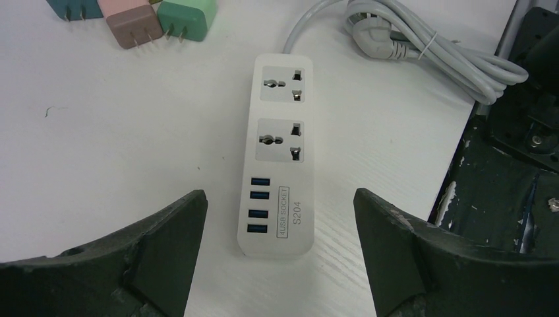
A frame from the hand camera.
Suppose a caption reads 'the green plug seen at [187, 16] appears on the right side of the white power strip'. Is the caption correct? Return JSON.
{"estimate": "no"}
If a vertical line is drawn on the image halfway between the white power strip and the green plug, is the white power strip to its left or right? Return JSON.
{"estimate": "right"}
Picture a shutter sliding up over the image from the bottom. Which gets covered first: the green plug or the white power strip? Return JSON.
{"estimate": "the white power strip"}
